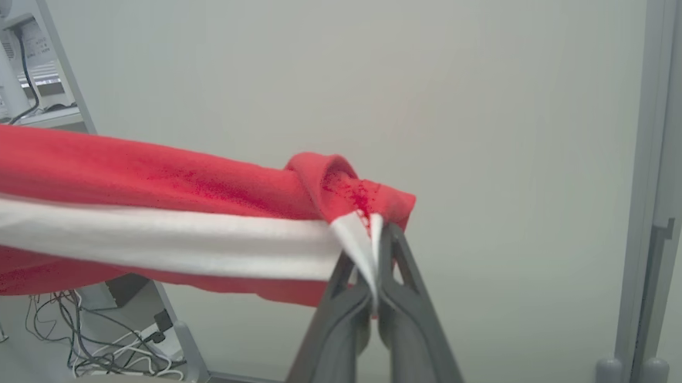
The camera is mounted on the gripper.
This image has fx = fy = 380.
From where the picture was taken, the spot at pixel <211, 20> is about 20.8 inches away.
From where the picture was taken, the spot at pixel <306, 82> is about 20.2 inches away.
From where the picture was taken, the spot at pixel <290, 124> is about 21.4 inches away.
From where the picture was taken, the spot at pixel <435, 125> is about 18.7 inches away.
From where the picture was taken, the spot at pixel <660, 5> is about 13.8 inches away.
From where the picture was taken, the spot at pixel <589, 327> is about 20.0 inches away.
